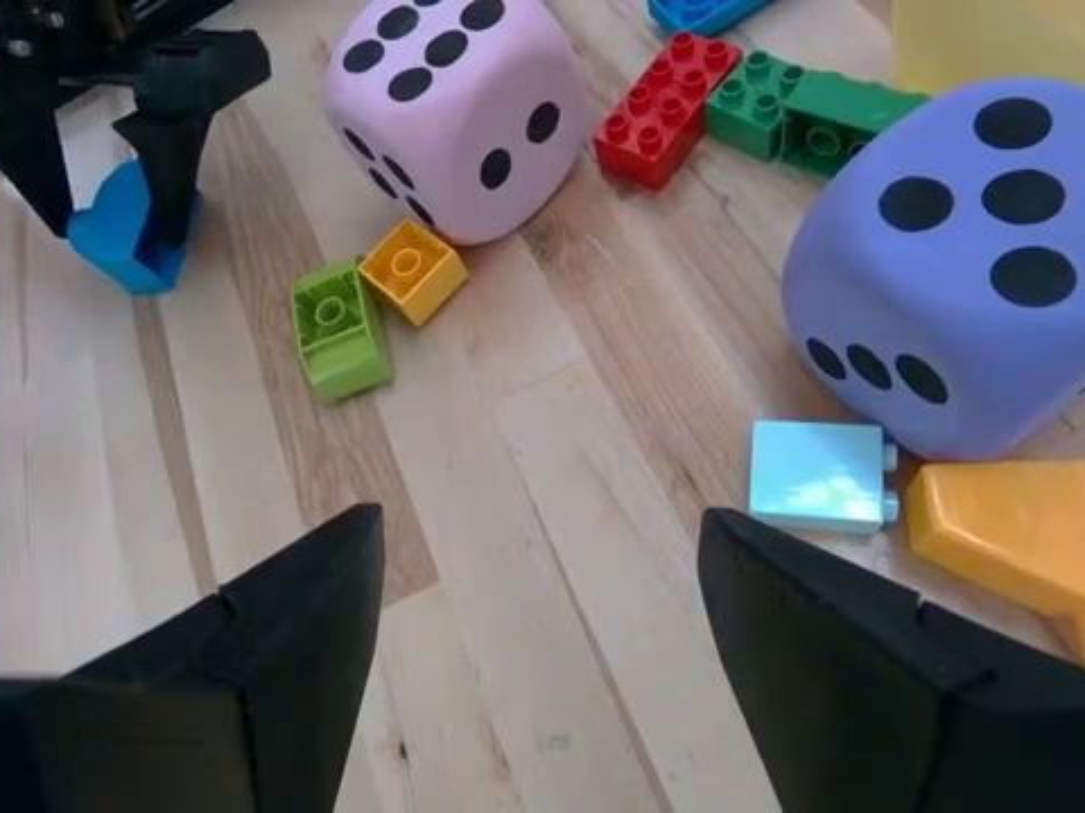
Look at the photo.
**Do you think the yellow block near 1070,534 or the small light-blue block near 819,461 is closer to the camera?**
the yellow block

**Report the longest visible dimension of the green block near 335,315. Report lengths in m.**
about 0.056 metres

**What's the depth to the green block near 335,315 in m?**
about 0.318 metres

